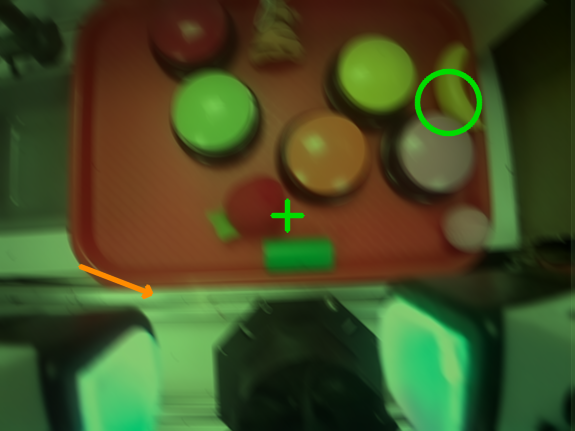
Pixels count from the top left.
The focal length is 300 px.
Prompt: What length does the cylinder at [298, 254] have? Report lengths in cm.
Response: 6.2 cm

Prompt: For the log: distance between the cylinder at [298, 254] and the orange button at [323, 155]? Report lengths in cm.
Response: 8.9 cm

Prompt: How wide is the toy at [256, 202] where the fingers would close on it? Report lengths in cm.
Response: 4.4 cm

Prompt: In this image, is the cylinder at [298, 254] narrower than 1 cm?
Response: no

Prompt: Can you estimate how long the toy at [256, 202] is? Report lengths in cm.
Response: 6.9 cm

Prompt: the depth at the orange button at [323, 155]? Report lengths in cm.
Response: 25.4 cm

